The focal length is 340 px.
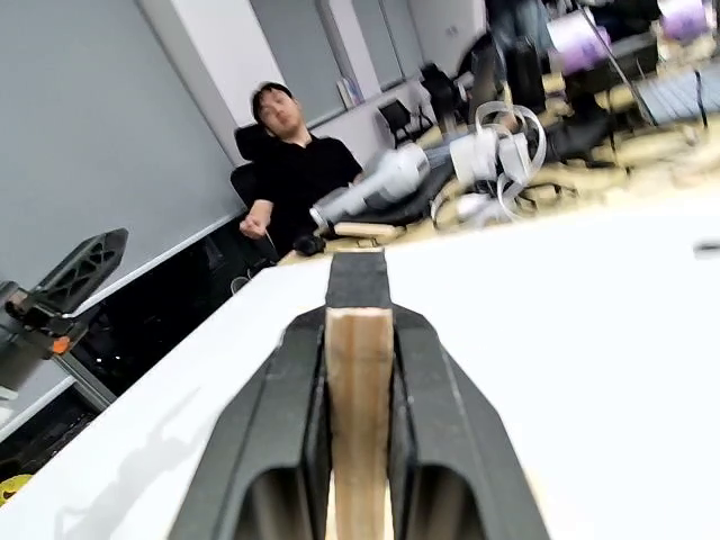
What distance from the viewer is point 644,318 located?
0.28 metres

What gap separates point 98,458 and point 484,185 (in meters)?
0.70

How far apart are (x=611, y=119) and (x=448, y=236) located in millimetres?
435

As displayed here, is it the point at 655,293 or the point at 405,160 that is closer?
the point at 655,293

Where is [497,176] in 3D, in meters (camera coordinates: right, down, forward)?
(0.234, -0.193, 0.580)

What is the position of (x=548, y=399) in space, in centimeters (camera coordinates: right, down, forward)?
(14.0, 8.2, 25.5)

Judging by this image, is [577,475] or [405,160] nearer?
[577,475]

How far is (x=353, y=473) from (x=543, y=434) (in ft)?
0.70

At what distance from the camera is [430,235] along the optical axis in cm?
60.3

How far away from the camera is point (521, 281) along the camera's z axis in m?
0.38

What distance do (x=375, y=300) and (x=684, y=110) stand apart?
79.5cm

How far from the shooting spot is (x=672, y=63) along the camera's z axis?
0.88m

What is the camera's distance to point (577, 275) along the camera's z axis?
352 mm

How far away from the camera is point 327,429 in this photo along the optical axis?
7.2cm

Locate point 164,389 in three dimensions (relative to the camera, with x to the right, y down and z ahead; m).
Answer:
(-0.296, 0.152, 0.519)

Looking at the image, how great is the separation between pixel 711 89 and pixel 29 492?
1250 millimetres

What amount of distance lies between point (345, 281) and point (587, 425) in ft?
0.78

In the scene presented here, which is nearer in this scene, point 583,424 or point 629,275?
point 583,424

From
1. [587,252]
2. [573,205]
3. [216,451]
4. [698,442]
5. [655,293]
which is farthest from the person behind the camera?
[573,205]

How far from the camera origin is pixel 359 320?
6.5cm

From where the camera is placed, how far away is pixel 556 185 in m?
0.52

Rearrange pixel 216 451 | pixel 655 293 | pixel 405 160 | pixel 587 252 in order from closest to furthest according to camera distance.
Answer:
1. pixel 216 451
2. pixel 655 293
3. pixel 587 252
4. pixel 405 160

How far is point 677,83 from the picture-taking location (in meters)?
0.69
